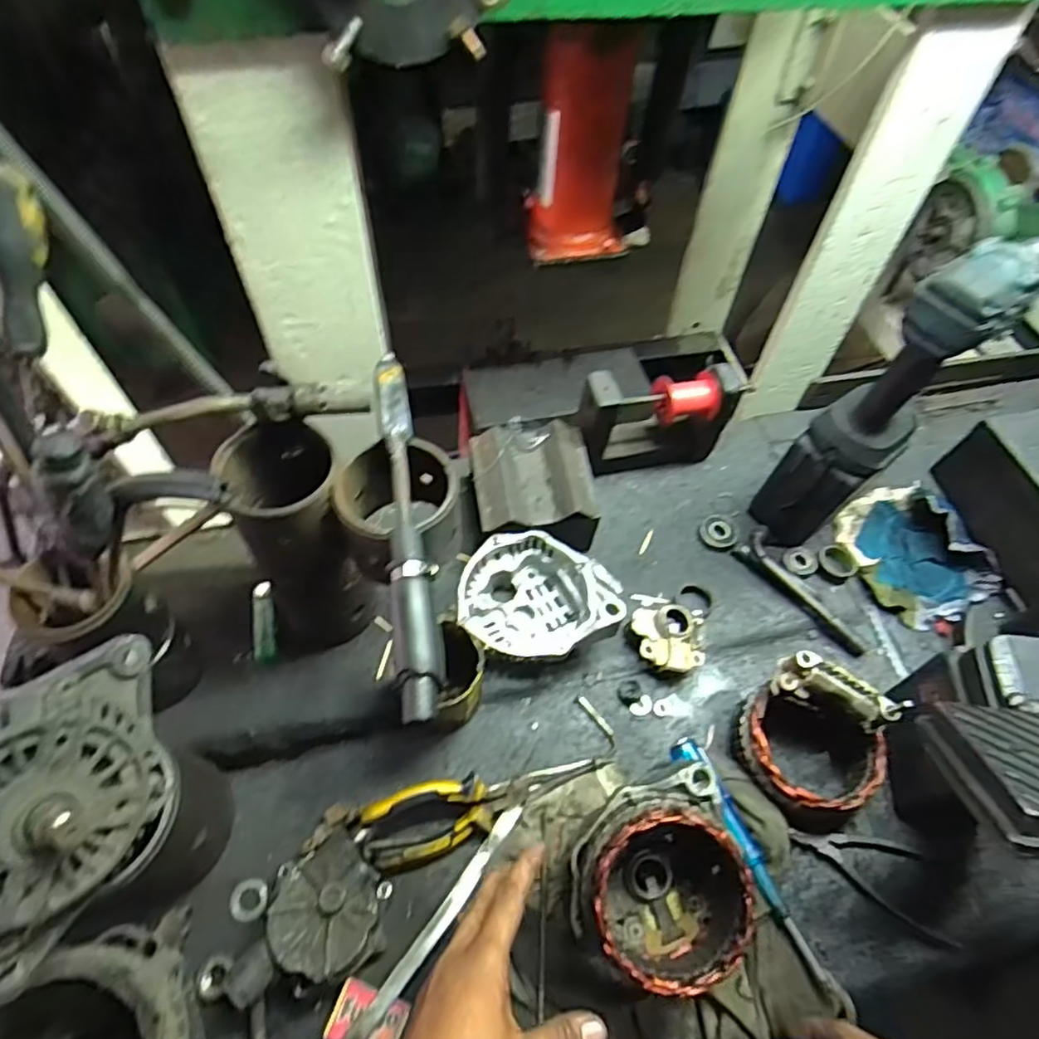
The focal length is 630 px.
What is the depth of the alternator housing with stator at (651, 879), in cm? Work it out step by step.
Edge pixels: (683, 763), (682, 998)
Physical size across the line of sight ≈ 17.4 cm
Size in pixels = sqrt((683 - 682)^2 + (998 - 763)^2) = 235 px
Distance = focal length * physical size / size in pixels = 630 * 17.4 / 235 = 46.6 cm
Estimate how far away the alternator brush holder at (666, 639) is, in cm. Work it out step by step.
Edge pixels: (629, 635), (702, 635)
Physical size across the line of sight ≈ 7.2 cm
Size in pixels = 702 - 629 = 73 px
Distance = focal length * physical size / size in pixels = 630 * 7.2 / 73 = 62.1 cm
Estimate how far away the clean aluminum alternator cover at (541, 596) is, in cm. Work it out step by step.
Edge pixels: (456, 595), (624, 596)
Physical size across the line of sight ≈ 16.3 cm
Size in pixels = sqrt((624 - 456)^2 + (596 - 595)^2) = 168 px
Distance = focal length * physical size / size in pixels = 630 * 16.3 / 168 = 61.1 cm
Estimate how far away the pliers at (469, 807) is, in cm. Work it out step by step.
Edge pixels: (367, 862), (597, 760)
Physical size across the line of sight ≈ 21.2 cm
Size in pixels = sqrt((597 - 367)^2 + (862 - 760)^2) = 252 px
Distance = focal length * physical size / size in pixels = 630 * 21.2 / 252 = 53.0 cm
